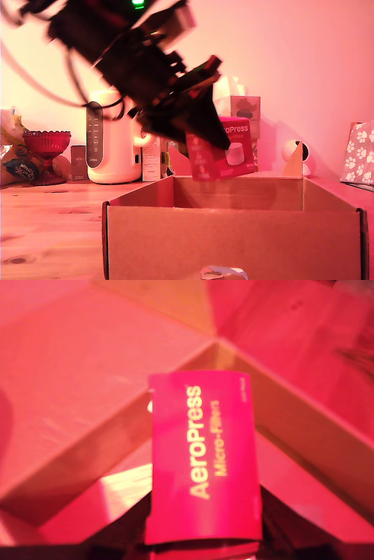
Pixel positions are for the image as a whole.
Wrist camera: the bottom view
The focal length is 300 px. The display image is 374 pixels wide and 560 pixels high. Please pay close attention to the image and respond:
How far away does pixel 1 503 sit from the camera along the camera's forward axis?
18.1cm

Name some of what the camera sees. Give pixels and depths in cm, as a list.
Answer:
- cardboard box [214, 343]: 23.4 cm
- carton [205, 464]: 8.9 cm

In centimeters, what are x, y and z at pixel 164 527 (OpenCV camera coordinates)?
(-0.6, 3.0, 8.4)

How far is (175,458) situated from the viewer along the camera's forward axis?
0.299 ft

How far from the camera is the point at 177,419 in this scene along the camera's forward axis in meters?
0.096

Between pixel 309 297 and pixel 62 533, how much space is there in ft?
1.214

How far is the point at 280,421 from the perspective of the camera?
0.240m

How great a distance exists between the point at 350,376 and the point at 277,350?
0.259 ft

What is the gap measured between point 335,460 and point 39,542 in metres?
0.214

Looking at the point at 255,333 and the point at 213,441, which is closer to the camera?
the point at 213,441

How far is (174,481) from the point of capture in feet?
0.290

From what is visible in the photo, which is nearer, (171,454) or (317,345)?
(171,454)

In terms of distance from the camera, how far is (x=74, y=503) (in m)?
0.230

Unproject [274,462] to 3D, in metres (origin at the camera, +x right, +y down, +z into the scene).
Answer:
(0.074, 0.036, 0.250)

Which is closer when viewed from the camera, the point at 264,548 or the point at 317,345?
the point at 264,548

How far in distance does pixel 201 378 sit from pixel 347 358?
279 millimetres

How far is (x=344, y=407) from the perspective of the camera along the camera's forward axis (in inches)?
11.17

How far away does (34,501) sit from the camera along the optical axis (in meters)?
0.200
